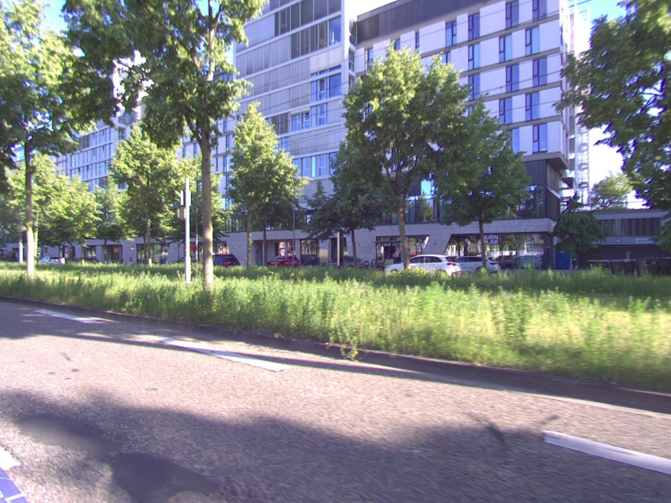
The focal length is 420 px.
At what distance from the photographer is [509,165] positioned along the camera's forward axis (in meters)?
27.9

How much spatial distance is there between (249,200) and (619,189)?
43.5 metres

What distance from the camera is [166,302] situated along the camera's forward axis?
28.2 ft

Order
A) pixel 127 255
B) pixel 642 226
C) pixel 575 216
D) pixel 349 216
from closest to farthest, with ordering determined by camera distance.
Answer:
pixel 349 216, pixel 575 216, pixel 642 226, pixel 127 255

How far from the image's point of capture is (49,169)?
41.6 meters

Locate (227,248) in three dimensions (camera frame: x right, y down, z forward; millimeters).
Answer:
(-15827, -430, 61516)

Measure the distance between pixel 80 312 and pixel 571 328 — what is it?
1012 cm

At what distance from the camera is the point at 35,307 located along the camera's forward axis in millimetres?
11421

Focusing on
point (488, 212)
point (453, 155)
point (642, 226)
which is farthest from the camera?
point (642, 226)

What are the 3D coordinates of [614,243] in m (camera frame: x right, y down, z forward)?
(28.34, -0.80, 44.58)

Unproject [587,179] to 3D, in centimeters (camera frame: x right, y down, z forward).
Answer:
(2651, -744, 4601)

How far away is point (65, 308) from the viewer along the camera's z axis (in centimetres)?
1036

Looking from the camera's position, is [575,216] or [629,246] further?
[629,246]

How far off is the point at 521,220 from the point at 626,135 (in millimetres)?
27650

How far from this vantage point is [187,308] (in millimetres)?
8002

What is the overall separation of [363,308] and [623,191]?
51.4 meters

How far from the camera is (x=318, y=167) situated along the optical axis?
49.9 meters

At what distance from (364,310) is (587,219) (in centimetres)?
3694

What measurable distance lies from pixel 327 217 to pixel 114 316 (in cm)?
2598

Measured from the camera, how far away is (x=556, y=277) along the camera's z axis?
567 inches

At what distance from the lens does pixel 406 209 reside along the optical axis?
19.4m

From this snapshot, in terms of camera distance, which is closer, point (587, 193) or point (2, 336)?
point (2, 336)

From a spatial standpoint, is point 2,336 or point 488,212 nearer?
point 2,336
